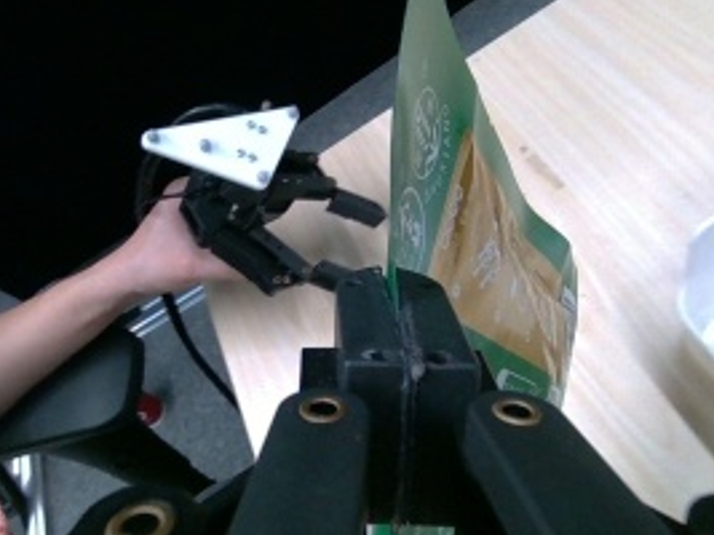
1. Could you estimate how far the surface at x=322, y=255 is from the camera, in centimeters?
Approx. 48 cm.
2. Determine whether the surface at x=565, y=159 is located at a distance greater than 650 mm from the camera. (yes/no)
No.
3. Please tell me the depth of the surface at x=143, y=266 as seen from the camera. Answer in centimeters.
Approx. 40 cm.
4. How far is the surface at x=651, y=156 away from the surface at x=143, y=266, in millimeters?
Approx. 358 mm.
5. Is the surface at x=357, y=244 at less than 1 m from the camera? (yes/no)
Yes.
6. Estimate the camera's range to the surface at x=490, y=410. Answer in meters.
Approx. 0.07 m.
